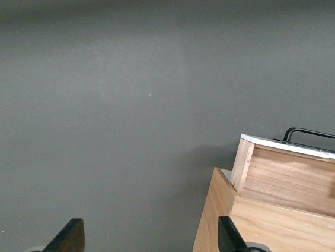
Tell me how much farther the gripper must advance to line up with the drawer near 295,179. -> Along the gripper's pointing direction, the drawer near 295,179 lies ahead of the fingertips by 12.4 inches.
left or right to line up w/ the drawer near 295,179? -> With the gripper as reference, the drawer near 295,179 sits to the right.
